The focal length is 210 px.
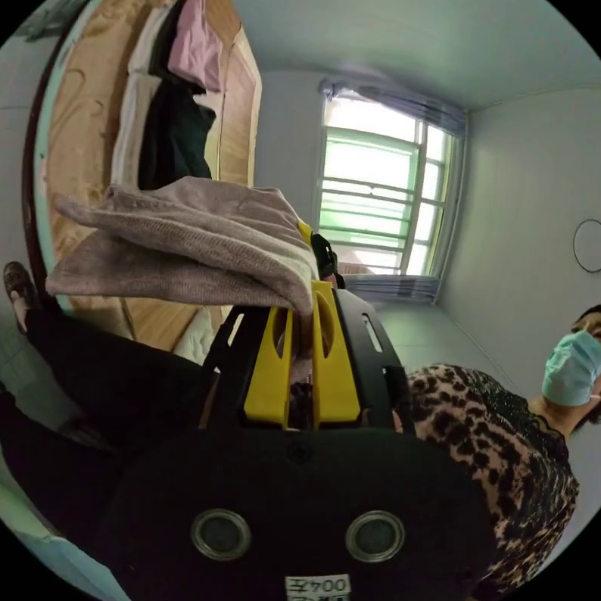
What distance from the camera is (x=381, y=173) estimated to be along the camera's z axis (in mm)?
2509

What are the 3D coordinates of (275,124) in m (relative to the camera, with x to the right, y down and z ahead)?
(-0.320, -2.195, 2.110)

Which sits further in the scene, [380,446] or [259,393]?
[259,393]

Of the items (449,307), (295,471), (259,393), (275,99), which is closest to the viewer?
(295,471)

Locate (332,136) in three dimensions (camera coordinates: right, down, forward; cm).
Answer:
(42.6, -212.9, 227.1)

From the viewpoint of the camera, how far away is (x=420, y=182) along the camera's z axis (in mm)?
2437

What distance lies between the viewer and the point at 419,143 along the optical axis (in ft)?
7.25

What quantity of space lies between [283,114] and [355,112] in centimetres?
95.8

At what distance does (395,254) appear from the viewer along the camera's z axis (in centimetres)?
305.1

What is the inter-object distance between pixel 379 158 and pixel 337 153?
0.59 m

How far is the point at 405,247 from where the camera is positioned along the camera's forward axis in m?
2.93

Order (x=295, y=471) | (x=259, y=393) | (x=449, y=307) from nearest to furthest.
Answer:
(x=295, y=471), (x=259, y=393), (x=449, y=307)

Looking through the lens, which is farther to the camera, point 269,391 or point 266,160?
point 266,160

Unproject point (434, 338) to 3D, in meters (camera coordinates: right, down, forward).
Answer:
(1.661, 0.491, 2.330)

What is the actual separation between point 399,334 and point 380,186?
2003mm

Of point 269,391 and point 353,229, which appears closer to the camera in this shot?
point 269,391

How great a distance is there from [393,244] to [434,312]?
1195 millimetres

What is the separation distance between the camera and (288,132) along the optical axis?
2165mm

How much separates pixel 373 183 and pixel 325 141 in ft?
2.86

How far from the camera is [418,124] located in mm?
2068

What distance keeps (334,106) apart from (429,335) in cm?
320.6

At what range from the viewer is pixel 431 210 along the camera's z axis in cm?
267.1

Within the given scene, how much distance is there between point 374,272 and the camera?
316.8 cm
